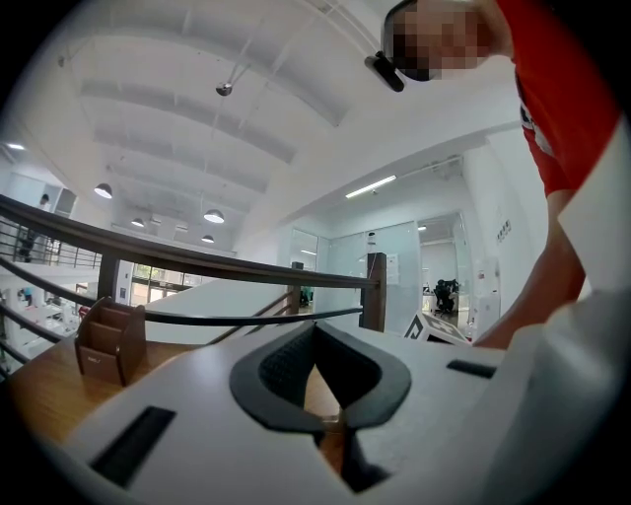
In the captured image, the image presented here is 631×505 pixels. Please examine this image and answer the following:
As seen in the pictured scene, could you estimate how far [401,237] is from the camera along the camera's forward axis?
9.761 ft

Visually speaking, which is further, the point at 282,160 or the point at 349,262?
the point at 349,262

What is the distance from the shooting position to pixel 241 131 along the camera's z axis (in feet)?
8.066

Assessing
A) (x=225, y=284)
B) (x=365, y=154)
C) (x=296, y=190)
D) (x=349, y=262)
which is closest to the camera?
(x=365, y=154)

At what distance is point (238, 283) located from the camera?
81.03 inches

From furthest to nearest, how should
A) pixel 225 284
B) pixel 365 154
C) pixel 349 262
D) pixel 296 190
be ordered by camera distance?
pixel 349 262, pixel 296 190, pixel 225 284, pixel 365 154

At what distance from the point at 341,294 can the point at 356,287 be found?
8.343ft

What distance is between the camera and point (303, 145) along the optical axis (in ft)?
9.651

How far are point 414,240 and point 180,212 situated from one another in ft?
24.559

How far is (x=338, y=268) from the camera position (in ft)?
13.352

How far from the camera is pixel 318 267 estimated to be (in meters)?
4.242

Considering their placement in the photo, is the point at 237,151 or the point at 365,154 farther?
the point at 237,151

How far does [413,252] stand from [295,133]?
3.504 meters

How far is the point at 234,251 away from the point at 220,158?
13.485ft

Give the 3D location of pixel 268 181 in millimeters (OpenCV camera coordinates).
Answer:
(-1374, -2081, 4136)

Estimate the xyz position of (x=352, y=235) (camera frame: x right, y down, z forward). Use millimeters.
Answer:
(1039, -423, 3940)

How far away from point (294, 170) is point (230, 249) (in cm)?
498.2

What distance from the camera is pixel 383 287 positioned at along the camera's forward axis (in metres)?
1.265

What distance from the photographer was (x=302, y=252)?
4.274 meters

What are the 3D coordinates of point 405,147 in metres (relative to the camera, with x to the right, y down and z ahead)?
(0.950, -1.076, 1.211)

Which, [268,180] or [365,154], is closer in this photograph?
[365,154]

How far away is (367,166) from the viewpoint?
1.596m

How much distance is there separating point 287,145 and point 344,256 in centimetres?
314.6
